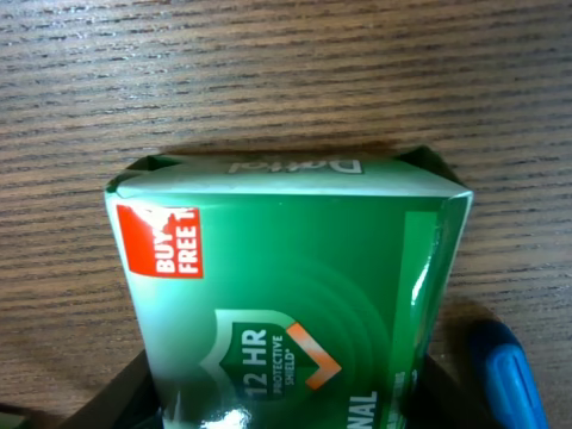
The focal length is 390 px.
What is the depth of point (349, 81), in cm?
7.4
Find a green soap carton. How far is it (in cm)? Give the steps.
Location: (287, 249)
Endpoints: (131, 296), (444, 286)
Span in pixels = √((444 - 131)² + (296 - 286)²) = 313 px
Real span ≈ 5.0 cm
Distance = focal length × real span / span in pixels = 390 × 5.0 / 313 = 6.2 cm
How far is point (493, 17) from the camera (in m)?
0.068
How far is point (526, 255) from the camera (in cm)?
8.9
